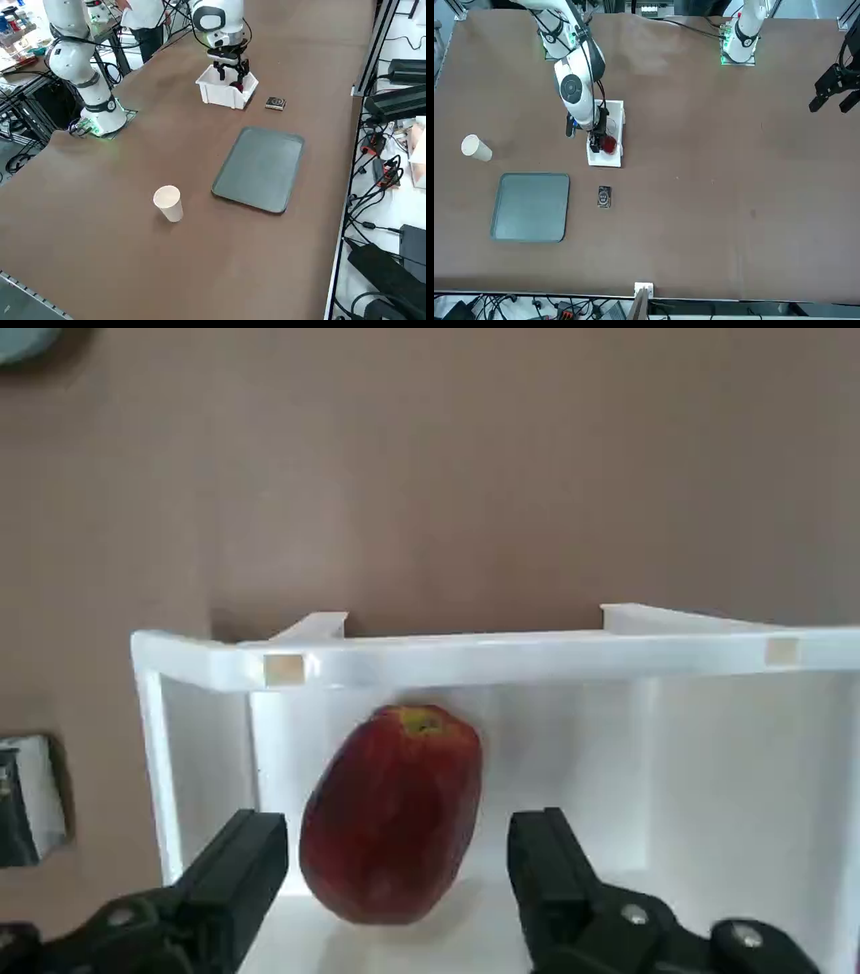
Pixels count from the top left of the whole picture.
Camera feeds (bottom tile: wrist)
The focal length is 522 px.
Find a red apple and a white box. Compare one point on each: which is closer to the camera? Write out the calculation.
Red apple: pixel (391, 813), depth ≈ 18.5 cm
White box: pixel (699, 771), depth ≈ 22.6 cm
Comparison: 18.5 < 22.6
Closer: red apple
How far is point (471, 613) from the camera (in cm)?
24.3
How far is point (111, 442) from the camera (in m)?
0.22
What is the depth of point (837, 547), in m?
0.25
